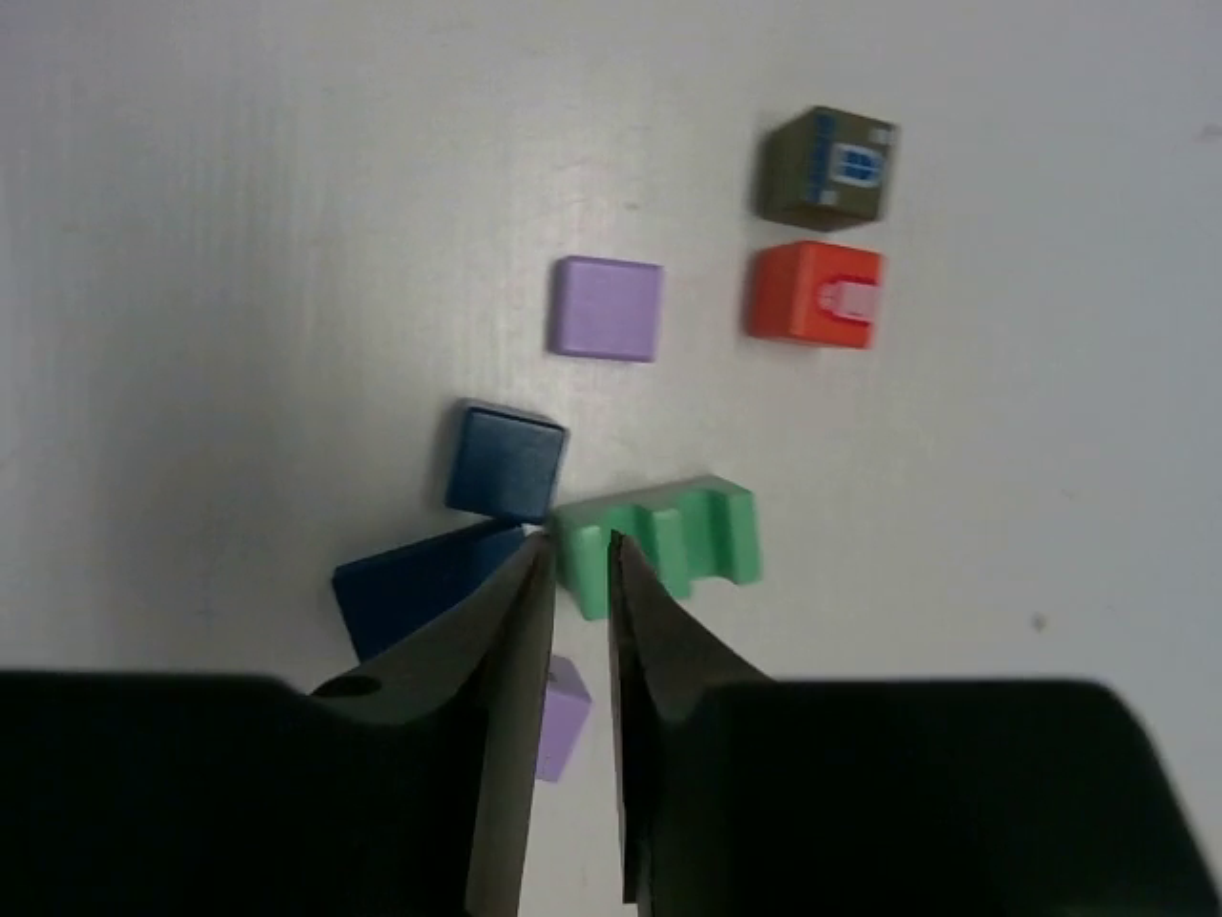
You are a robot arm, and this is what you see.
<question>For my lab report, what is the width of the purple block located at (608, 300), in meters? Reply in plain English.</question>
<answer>The true width of the purple block located at (608, 300) is 0.032 meters.</answer>
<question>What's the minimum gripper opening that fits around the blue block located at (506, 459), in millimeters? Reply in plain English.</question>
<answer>The width across the blue block located at (506, 459) works out to 28 millimeters.</answer>
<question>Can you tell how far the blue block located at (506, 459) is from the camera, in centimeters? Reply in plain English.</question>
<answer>Looking through the camera, the blue block located at (506, 459) is about 21.1 centimeters away.</answer>
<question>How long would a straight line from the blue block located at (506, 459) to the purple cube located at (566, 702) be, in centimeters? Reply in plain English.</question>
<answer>As the crow flies, the blue block located at (506, 459) to the purple cube located at (566, 702) is 7.7 centimeters.</answer>
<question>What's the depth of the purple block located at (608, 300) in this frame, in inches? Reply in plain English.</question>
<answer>From where the picture was taken, the purple block located at (608, 300) is about 8.9 inches away.</answer>
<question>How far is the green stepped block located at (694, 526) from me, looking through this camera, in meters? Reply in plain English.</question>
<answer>The green stepped block located at (694, 526) appears at a camera distance of 0.240 meters.</answer>
